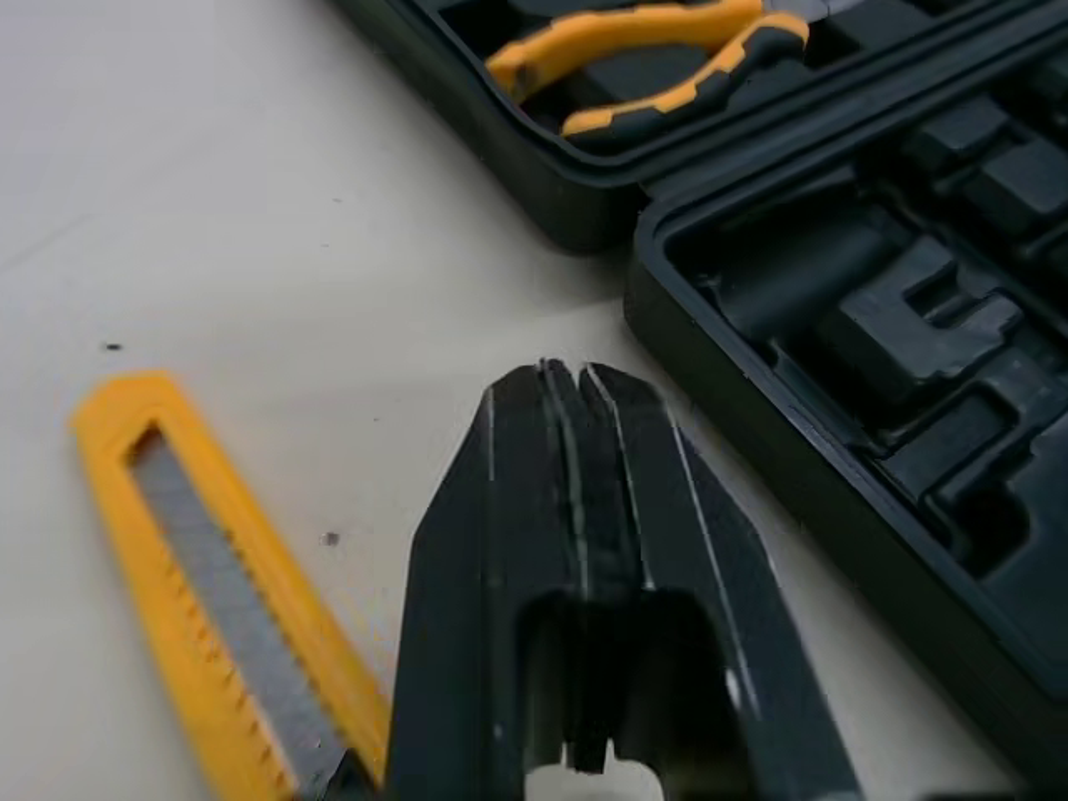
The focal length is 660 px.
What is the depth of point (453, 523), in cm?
6.3
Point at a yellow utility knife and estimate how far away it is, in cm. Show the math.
Pixel: (217, 609)
Opposite edges: (143, 629), (294, 558)
Apparent size = sqrt((294 - 143)^2 + (629 - 558)^2) = 167 px
Real size ≈ 3.0 cm
Distance from the camera = focal length * real size / apparent size = 660 * 3.0 / 167 = 11.9 cm
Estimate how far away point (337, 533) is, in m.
0.133
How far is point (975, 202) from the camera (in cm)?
16.8
